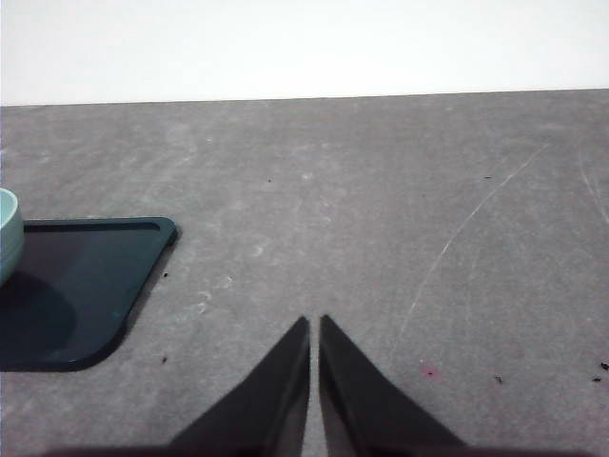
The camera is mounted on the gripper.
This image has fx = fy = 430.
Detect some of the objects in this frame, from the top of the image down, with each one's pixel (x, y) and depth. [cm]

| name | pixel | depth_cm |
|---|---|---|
| light green bowl | [11, 227] | 29.4 |
| black tray | [74, 287] | 31.8 |

